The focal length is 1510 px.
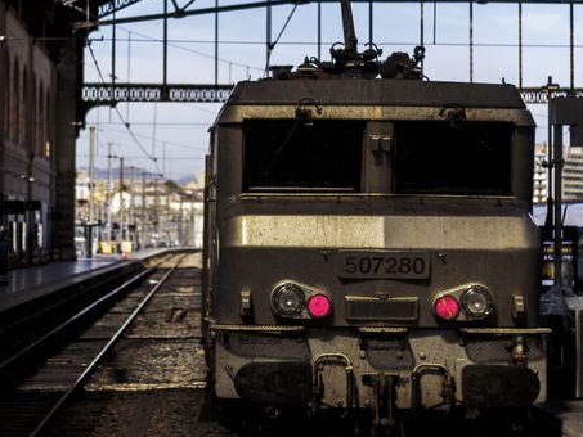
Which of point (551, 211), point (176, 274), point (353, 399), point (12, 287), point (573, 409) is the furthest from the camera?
point (176, 274)

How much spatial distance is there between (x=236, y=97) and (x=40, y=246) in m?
54.3

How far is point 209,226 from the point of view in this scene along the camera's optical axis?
12423 mm

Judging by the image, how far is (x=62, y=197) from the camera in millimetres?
68974

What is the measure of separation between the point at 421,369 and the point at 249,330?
1.21 metres

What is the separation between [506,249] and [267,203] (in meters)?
1.74

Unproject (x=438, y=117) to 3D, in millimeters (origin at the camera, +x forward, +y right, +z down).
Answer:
(11184, 1082, -748)

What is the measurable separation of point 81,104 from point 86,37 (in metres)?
9.93

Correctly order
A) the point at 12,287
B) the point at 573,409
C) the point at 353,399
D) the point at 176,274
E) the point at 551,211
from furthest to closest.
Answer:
the point at 176,274
the point at 12,287
the point at 551,211
the point at 573,409
the point at 353,399

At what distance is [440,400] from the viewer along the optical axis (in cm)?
1054

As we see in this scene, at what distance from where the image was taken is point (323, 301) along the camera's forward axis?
1056cm

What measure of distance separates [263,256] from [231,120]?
3.98 ft

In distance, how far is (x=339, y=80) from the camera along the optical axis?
11.2 m

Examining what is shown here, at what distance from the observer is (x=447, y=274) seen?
421 inches

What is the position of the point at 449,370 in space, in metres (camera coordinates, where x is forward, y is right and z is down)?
(10.57, 1.09, 1.05)

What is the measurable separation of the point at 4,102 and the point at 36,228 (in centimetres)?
890

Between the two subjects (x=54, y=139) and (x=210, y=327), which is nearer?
(x=210, y=327)

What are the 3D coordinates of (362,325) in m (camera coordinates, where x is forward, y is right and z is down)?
(10.57, 0.49, 0.74)

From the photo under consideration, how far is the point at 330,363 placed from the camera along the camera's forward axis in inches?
413

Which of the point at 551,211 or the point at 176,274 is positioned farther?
the point at 176,274

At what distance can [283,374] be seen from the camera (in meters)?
10.1

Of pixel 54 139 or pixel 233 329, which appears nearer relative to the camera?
pixel 233 329

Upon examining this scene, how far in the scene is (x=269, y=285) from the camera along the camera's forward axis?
418 inches
